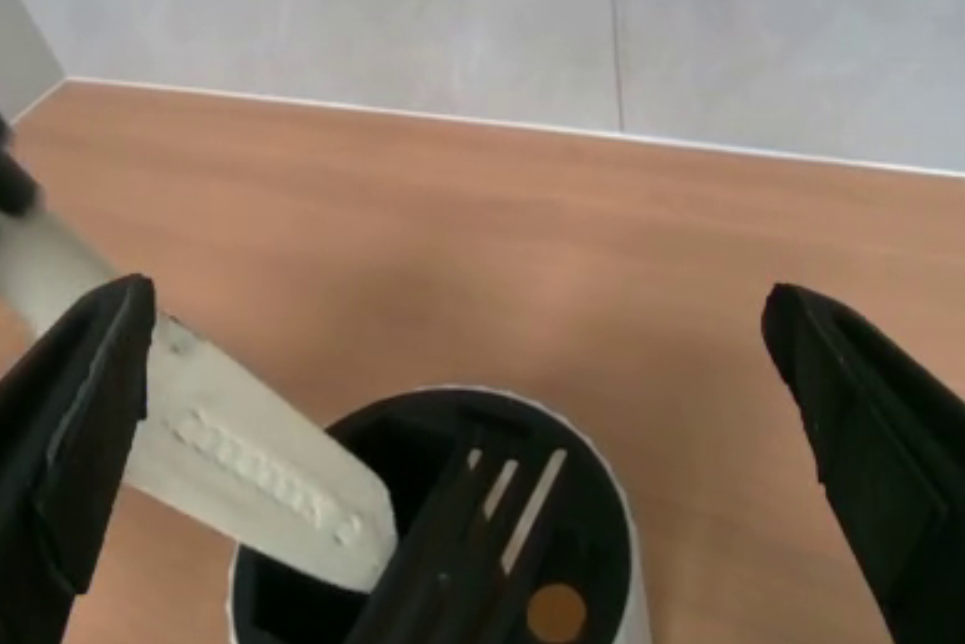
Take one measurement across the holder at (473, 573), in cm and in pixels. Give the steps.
Real size ≈ 14.3 cm
Edges: (230, 573), (632, 573)
Size in the image = 632 - 230 = 402 px
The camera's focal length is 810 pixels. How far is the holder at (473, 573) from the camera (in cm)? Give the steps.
Depth = focal length * real size / size in the image = 810 * 14.3 / 402 = 28.8 cm
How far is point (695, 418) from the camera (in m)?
0.550
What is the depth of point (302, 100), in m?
0.935
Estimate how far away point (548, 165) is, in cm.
78.1
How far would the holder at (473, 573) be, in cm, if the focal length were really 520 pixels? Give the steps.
Depth = focal length * real size / size in the image = 520 * 14.3 / 402 = 18.5 cm
